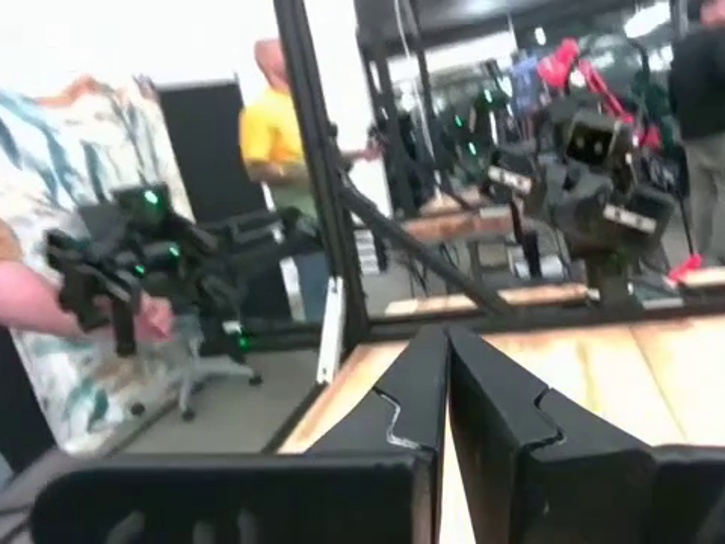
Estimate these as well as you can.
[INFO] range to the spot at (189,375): 109 inches
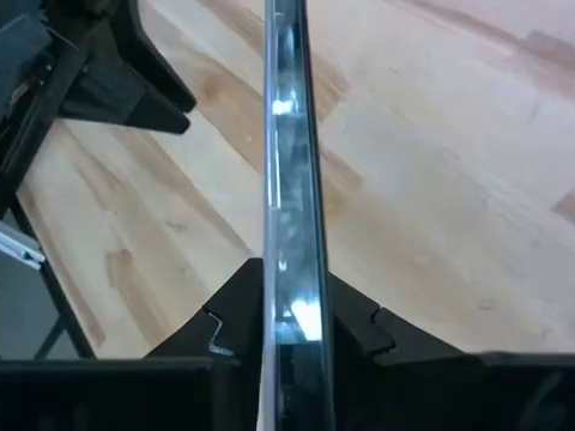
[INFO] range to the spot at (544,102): 8 inches
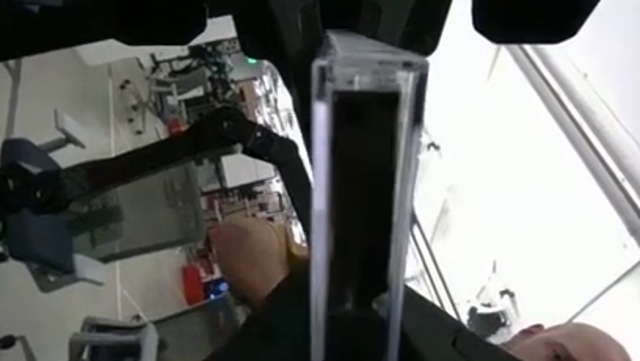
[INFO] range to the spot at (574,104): 108 inches
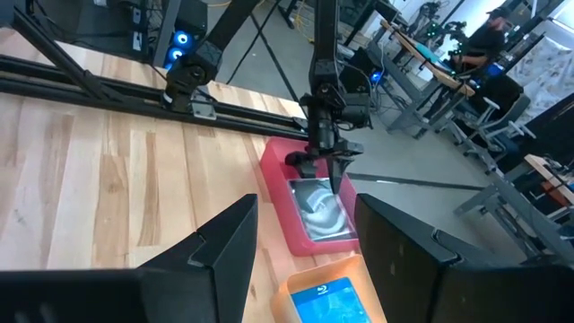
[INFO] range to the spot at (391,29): 140 inches
